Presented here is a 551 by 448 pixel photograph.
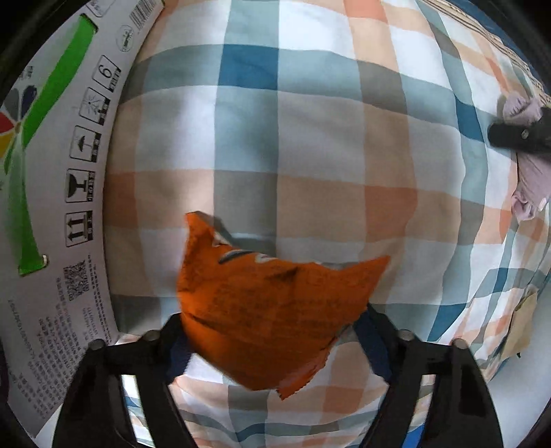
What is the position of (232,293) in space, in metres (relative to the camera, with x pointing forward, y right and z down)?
(0.079, -0.017, 0.023)

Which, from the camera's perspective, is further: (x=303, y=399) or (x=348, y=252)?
(x=303, y=399)

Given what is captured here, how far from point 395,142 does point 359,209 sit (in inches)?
1.56

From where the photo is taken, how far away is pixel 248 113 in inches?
3.26

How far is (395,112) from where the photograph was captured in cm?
8.1

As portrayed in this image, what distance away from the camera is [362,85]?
0.080 meters

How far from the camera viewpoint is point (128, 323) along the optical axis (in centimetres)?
10.2

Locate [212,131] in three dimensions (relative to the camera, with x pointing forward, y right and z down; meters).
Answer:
(0.084, -0.029, -0.047)

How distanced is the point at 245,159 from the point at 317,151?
0.032 meters

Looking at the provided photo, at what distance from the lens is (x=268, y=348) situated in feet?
0.226

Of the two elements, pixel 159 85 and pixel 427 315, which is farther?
pixel 427 315

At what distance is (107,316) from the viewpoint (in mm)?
95

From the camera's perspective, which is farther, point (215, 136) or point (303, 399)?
point (303, 399)

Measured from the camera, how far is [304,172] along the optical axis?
0.289 ft

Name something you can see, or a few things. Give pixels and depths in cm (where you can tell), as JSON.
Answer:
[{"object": "sock", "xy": [534, 165]}, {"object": "white printed cardboard box", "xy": [59, 207]}, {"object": "plaid cloth", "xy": [310, 131], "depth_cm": 8.5}, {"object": "orange crinkled snack packet", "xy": [272, 310], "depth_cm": 7.6}]

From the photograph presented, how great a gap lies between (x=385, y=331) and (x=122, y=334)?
0.515 ft

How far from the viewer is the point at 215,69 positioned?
0.257ft

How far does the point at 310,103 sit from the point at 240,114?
0.032 m
